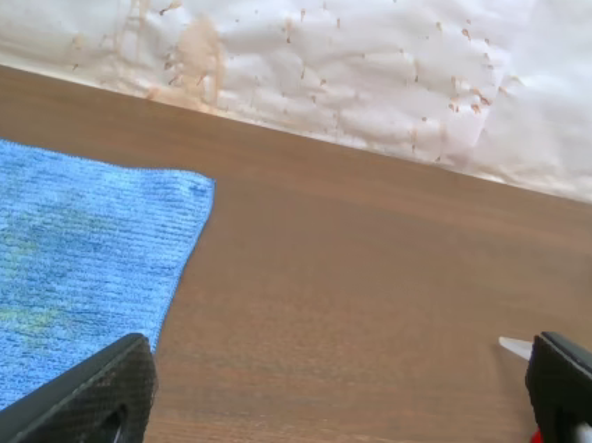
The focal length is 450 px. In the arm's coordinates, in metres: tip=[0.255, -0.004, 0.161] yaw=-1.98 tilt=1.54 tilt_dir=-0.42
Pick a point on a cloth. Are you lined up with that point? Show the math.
Cloth: pixel (7, 262)
Spot straight below the gripper: below the image
Offset right in the image: about -0.188 m
Offset up in the image: about 0.159 m
Image right, in the arm's axes = (cos(yaw), sin(yaw)) = (cos(-1.98), sin(-1.98)) = (-0.398, -0.917)
Image up, in the arm's axes = (-sin(yaw), cos(yaw)) = (0.917, -0.398)
Move = offset right * image right + offset up * image up = -0.188 * (-0.398, -0.917) + 0.159 * (0.917, -0.398) = (0.221, 0.109) m
Goal = tip + move = (0.255, -0.004) + (0.221, 0.109) = (0.476, 0.105) m
Length of the move = sqrt(0.221^2 + 0.109^2) = 0.246 m
Lined up (within 0.02 m)? 0.246 >= 0.02, so no
